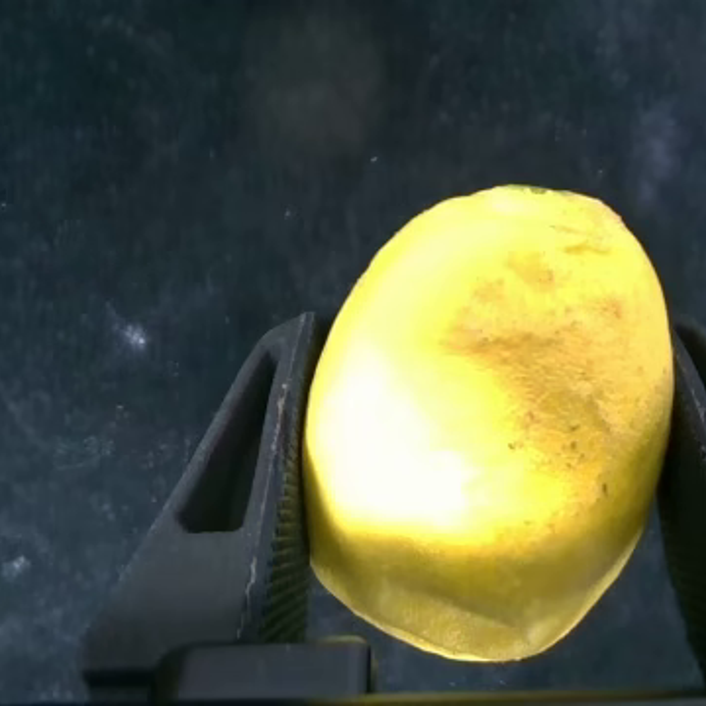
Input: Would the lemon go between two walls 2.7 centimeters apart? Return a boolean.
Output: False
Input: Let me know the depth of the lemon. Report lengths in cm. Digits only.
Output: 7.8
